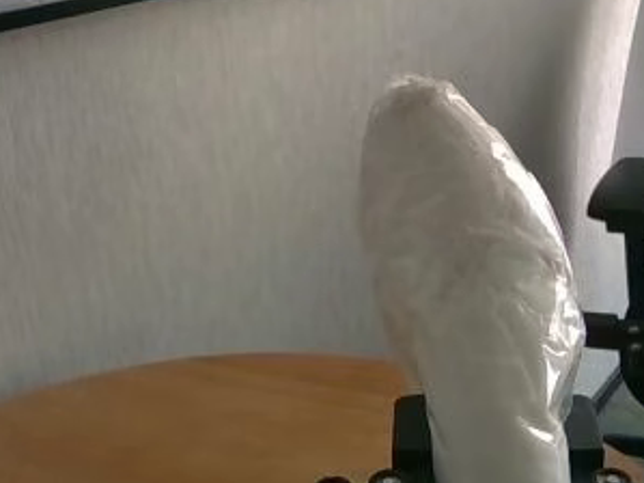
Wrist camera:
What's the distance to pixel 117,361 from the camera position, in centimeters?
Depth: 70.5 centimeters.

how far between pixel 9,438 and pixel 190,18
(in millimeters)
~326 millimeters

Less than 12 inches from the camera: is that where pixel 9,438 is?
No.

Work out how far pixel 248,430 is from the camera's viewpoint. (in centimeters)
54.8 centimeters from the camera.

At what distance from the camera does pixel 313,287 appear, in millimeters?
877 millimeters or so.

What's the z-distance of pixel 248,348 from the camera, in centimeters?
About 82.4 centimeters.

